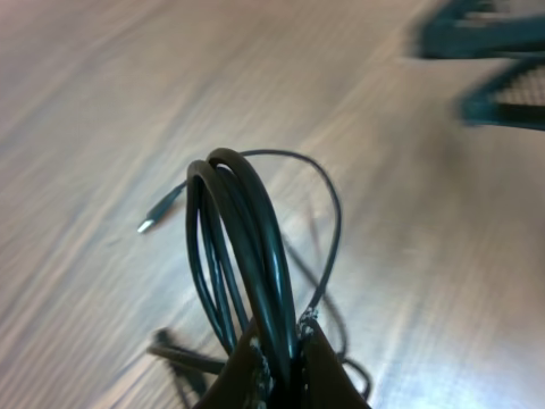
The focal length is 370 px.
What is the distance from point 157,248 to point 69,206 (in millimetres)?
84

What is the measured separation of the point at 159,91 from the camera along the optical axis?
362 mm

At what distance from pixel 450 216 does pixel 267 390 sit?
1.073 feet

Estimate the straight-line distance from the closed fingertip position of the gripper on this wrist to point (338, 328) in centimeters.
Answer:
23.8

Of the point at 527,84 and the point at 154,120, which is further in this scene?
the point at 154,120

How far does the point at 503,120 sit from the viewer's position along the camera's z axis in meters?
0.214

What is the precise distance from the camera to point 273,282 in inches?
3.35

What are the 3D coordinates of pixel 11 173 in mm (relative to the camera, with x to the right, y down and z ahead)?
(-225, -27, 330)

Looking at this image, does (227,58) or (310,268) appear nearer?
(310,268)

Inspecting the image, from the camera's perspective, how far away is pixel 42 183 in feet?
1.080

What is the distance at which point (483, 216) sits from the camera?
1.160 ft

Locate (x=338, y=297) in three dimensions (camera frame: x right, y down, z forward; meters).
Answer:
(0.059, 0.081, 0.322)

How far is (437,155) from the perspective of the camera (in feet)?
1.207

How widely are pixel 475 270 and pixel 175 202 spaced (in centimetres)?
28.5

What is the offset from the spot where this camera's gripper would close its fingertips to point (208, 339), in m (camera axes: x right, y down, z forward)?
(-0.057, 0.076, 0.210)

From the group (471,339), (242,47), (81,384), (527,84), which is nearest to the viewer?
(527,84)

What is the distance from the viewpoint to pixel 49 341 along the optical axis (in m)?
0.296

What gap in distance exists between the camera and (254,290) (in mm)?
83

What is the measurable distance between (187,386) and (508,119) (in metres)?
0.297

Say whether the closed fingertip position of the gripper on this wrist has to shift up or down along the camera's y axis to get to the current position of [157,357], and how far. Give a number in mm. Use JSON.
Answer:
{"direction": "down", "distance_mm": 88}

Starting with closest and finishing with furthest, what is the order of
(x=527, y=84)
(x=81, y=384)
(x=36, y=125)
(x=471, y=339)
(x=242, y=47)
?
(x=527, y=84), (x=81, y=384), (x=471, y=339), (x=36, y=125), (x=242, y=47)

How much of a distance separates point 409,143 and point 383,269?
13.3 centimetres

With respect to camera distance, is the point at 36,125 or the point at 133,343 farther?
the point at 36,125

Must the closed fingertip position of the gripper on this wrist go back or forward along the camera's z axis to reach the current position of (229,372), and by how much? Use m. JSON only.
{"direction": "back", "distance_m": 0.030}

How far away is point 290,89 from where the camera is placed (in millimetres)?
374

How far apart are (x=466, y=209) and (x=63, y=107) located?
0.396 metres

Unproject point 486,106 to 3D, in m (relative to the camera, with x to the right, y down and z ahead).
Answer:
(0.131, -0.060, 0.218)
